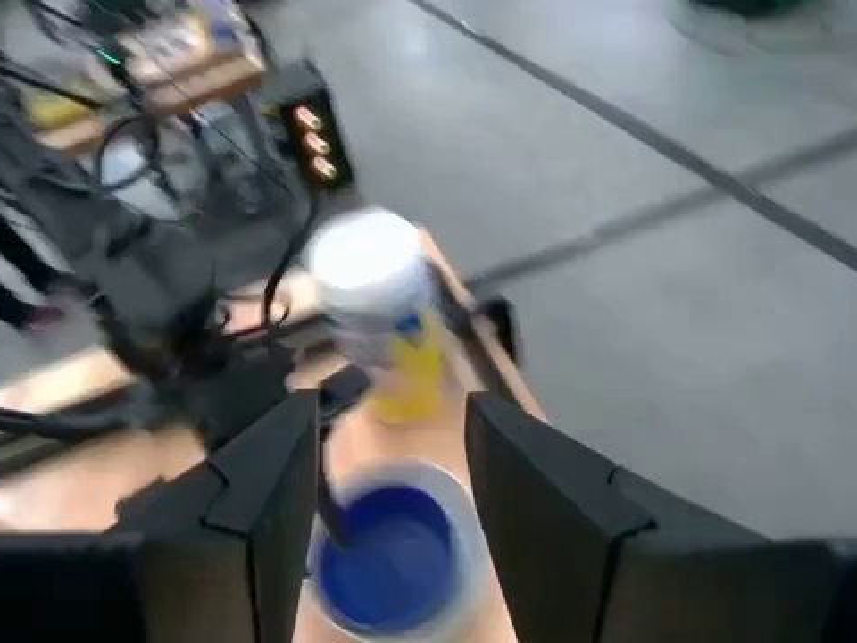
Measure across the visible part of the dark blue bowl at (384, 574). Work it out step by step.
Real size ≈ 11.7 cm
Opposite edges: (316, 560), (456, 560)
Size in the image = 456 − 316 = 140 px
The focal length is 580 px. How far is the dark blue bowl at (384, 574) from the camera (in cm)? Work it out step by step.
Depth = focal length × real size / size in the image = 580 × 11.7 / 140 = 48.5 cm
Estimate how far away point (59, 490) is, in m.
0.711
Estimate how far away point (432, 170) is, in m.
2.579
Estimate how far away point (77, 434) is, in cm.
74.8
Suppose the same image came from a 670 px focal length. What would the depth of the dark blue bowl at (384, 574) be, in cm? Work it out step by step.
Depth = focal length × real size / size in the image = 670 × 11.7 / 140 = 56.0 cm
